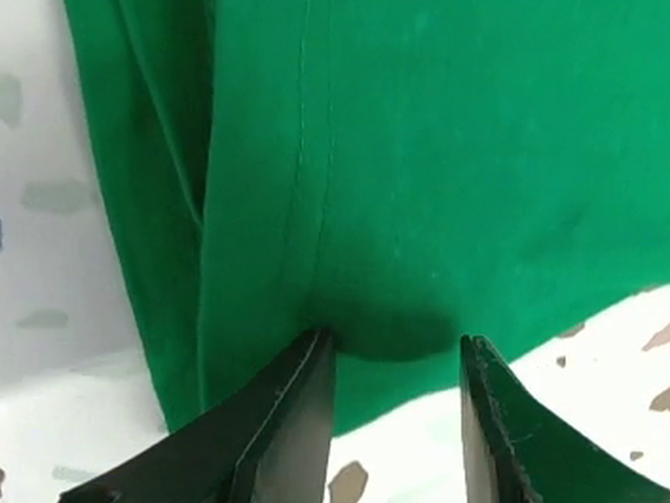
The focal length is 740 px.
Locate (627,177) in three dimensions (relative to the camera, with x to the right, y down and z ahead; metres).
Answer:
(0.071, -0.018, 0.171)

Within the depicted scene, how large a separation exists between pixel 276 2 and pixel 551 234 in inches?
3.42

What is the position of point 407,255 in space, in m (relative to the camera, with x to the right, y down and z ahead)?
(0.016, 0.001, 0.157)

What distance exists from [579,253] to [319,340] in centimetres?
7.8

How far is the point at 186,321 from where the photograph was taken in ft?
0.496

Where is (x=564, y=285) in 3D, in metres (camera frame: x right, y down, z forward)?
(0.059, 0.009, 0.184)

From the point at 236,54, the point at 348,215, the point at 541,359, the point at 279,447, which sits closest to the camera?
the point at 279,447

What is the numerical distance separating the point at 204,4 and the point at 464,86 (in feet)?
0.170

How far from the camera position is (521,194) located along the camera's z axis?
0.528 feet

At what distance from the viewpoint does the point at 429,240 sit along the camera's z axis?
0.157 m

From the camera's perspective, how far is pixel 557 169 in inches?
6.37

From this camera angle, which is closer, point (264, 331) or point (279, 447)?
point (279, 447)

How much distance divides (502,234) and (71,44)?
0.312 ft

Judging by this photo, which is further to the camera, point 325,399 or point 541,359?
point 541,359

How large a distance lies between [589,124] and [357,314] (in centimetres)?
6.6

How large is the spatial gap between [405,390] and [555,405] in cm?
7.4

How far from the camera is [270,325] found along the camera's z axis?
0.153 m

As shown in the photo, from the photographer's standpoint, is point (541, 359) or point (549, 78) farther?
point (541, 359)

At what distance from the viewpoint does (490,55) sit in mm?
141

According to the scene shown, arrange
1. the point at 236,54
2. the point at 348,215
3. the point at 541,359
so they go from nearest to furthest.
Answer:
the point at 236,54
the point at 348,215
the point at 541,359

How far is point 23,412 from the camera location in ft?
0.507

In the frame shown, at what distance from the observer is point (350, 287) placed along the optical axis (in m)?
0.155

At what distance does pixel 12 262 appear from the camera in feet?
0.445
